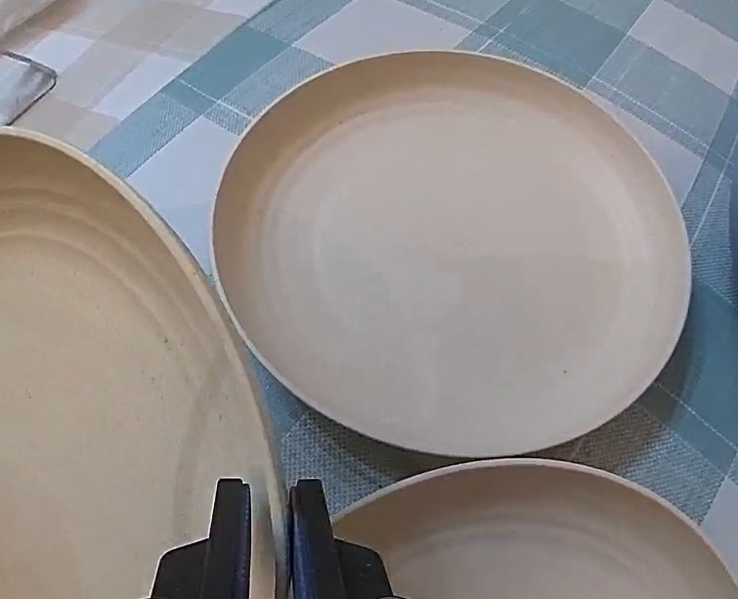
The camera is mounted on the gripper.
Query: Estimate the distance that separates the point at (388,202) and the large cream plate seen at (39,400). Answer in a sentence.
Result: The point at (388,202) and the large cream plate seen at (39,400) are 185 mm apart.
Query: I want to know how far the point at (349,167) is from the camera. Answer in a sentence.
Result: The image puts the point at (349,167) at a depth of 290 mm.
